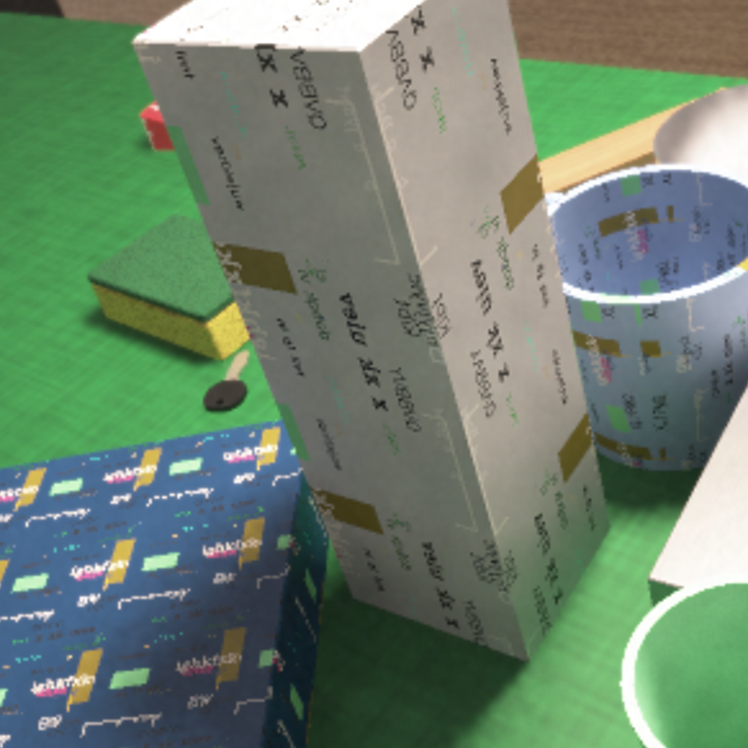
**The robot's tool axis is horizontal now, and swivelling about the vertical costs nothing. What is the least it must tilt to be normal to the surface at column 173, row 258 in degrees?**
Approximately 90°.

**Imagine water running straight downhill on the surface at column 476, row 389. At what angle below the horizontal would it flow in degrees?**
Approximately 90°.

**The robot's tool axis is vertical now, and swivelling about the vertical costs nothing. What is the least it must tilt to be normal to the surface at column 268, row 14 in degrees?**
Approximately 0°.

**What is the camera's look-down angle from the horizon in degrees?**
Approximately 36°.

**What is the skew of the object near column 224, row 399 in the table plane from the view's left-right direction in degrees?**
Approximately 77°.

